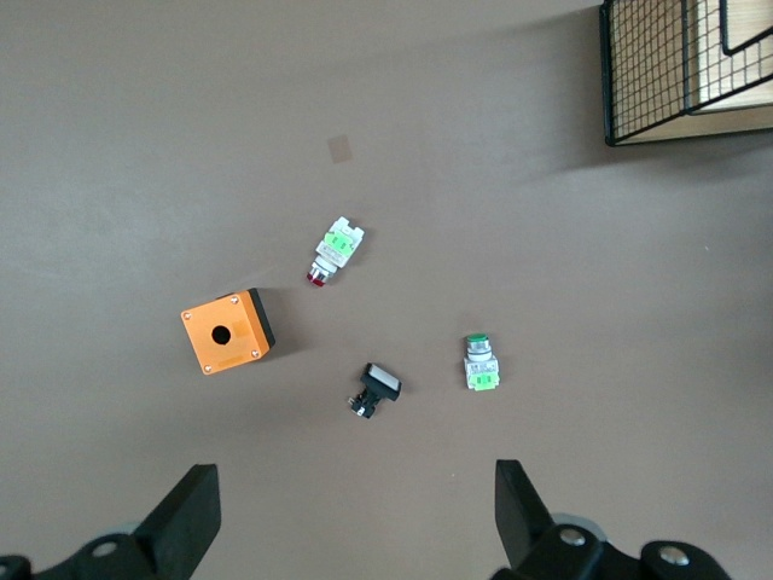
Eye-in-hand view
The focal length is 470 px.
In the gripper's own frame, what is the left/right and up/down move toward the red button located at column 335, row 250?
2.1 in to the left; 3.2 in up
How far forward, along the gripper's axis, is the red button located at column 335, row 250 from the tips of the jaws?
15.1 in
